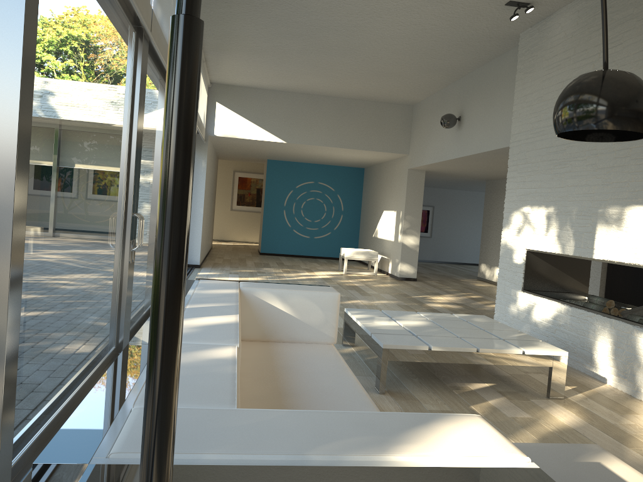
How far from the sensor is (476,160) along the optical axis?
7682 mm

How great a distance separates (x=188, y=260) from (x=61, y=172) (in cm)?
719

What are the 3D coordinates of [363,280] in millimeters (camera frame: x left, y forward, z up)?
(-695, 9261, -782)

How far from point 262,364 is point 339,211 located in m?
10.6

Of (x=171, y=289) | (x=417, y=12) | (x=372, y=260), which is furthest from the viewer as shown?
(x=372, y=260)

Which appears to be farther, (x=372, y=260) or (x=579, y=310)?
(x=372, y=260)

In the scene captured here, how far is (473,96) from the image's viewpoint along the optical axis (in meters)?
7.14

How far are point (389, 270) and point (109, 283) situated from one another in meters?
7.69

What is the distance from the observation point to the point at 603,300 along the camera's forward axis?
14.8 ft

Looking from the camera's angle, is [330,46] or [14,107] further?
[330,46]

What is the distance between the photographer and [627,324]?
3847 millimetres

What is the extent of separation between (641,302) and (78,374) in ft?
24.0

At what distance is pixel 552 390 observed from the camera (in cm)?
355

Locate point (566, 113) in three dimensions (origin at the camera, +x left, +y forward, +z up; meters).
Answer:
(-0.73, 1.66, 0.36)

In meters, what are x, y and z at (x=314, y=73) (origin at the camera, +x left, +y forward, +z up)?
(0.09, 7.93, 2.29)

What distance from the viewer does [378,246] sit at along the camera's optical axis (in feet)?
37.1

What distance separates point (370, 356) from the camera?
4283 mm

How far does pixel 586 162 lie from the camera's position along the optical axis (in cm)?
443

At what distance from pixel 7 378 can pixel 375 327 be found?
8.49ft

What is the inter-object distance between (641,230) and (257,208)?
44.0 ft

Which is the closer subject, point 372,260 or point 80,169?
point 80,169

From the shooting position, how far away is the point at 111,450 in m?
0.93

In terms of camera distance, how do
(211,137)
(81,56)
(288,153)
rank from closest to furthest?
(81,56), (211,137), (288,153)
